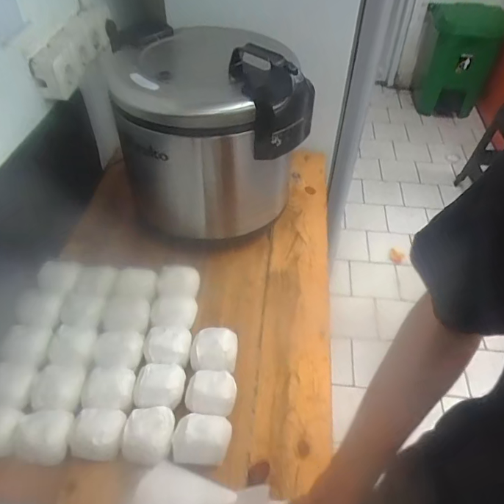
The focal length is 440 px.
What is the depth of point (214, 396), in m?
0.693
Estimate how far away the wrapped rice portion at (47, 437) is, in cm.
66.2
